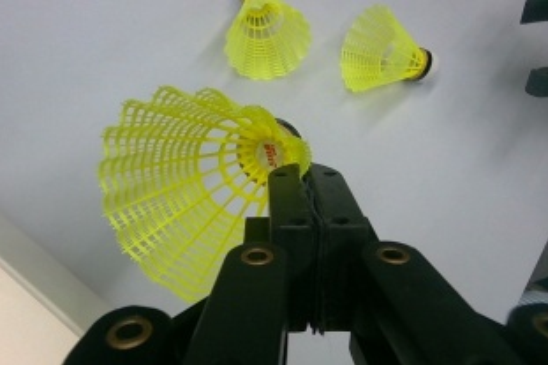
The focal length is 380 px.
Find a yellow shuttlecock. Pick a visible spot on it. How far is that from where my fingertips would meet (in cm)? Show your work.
Where the fingertips would meet: at (309, 218), depth ≈ 11.2 cm
Yellow shuttlecock: at (268, 39), depth ≈ 31.5 cm
Ahead = object depth − fingertip depth = 31.5 − 11.2 = 20.3 cm
Right of the fingertips ≈ -1.5 cm
Down from the fingertips ≈ -14.4 cm
Distance = √(ahead² + right² + down²) = √(20.3² + (-1.5)² + (-14.4)²) = 24.9 cm
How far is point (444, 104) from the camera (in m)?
0.343
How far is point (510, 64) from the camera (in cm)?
37.1
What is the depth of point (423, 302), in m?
0.065
